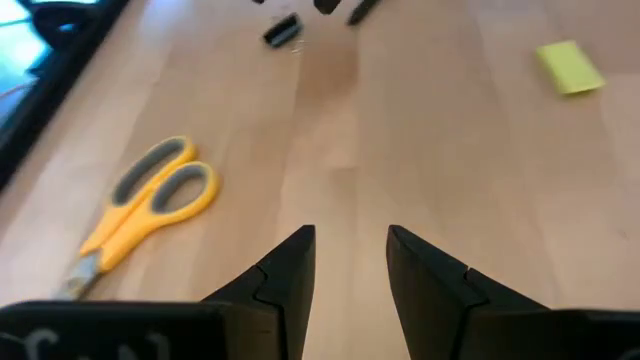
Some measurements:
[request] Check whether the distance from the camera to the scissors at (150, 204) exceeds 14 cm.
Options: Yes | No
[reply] Yes
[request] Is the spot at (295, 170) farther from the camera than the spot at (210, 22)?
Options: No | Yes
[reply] No
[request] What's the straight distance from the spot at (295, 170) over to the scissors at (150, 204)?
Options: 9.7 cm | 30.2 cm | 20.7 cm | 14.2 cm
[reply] 9.7 cm
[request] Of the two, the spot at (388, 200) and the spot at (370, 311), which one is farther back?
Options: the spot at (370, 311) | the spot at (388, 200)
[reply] the spot at (388, 200)
